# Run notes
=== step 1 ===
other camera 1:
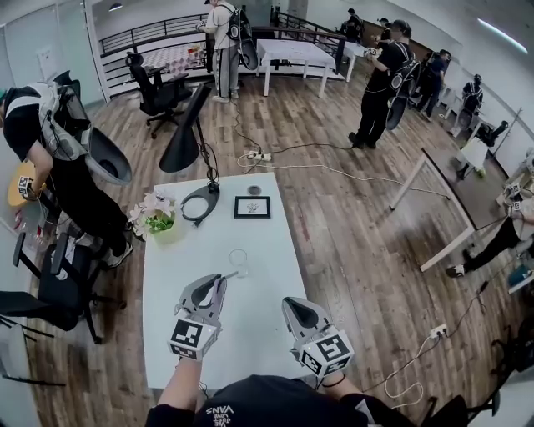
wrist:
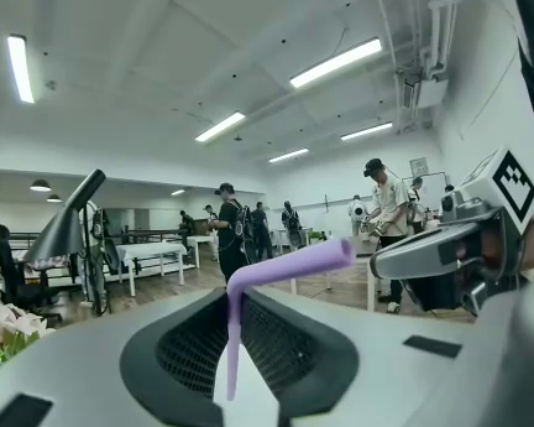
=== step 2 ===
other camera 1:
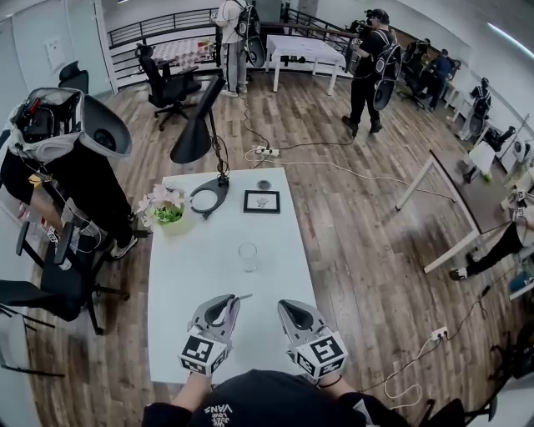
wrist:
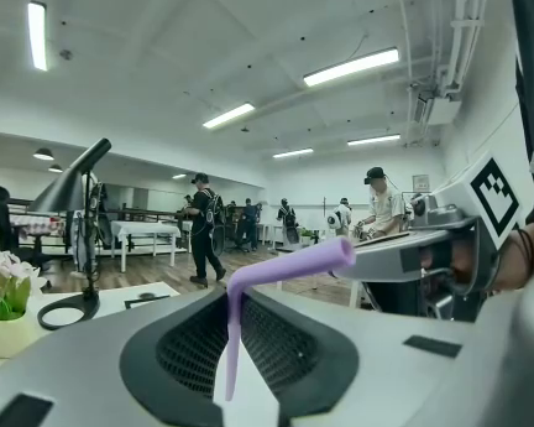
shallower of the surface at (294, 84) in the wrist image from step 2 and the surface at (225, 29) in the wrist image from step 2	The surface at (225, 29) in the wrist image from step 2.
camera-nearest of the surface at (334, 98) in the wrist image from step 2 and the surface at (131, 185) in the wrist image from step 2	The surface at (334, 98) in the wrist image from step 2.
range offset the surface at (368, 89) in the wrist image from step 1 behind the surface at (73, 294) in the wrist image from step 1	139 centimeters.
